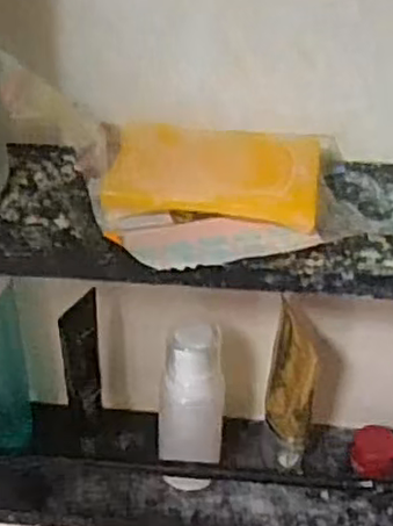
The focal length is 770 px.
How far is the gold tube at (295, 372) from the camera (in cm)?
51.8
